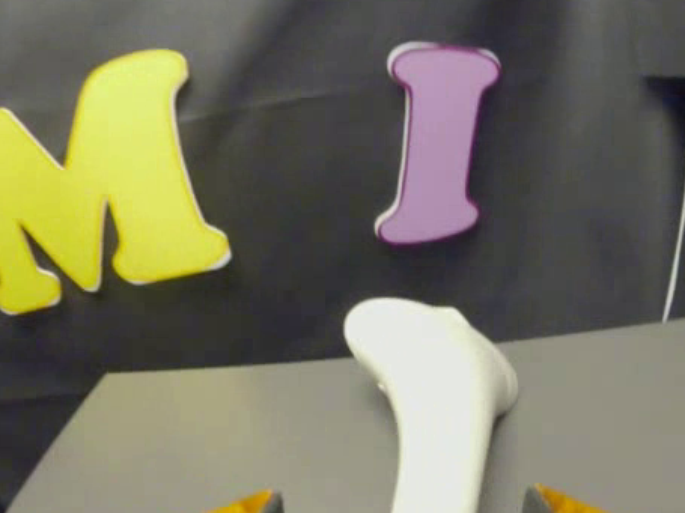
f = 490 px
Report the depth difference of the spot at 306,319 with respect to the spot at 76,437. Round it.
Around 35 cm.
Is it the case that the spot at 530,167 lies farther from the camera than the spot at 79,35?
Yes.
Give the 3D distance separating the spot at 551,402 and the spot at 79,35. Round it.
Around 66 cm.
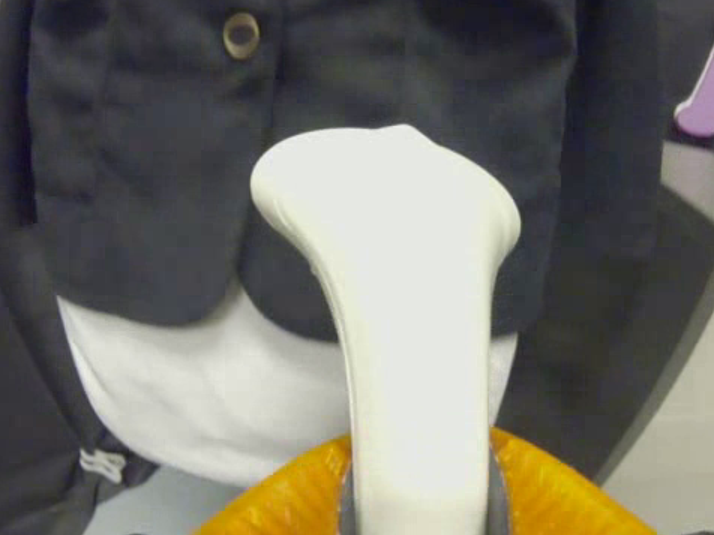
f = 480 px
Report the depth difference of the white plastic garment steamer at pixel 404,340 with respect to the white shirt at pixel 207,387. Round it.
Around -19 cm.
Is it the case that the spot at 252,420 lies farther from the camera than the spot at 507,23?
Yes.
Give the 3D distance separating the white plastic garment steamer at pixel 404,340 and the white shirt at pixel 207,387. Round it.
Around 24 cm.
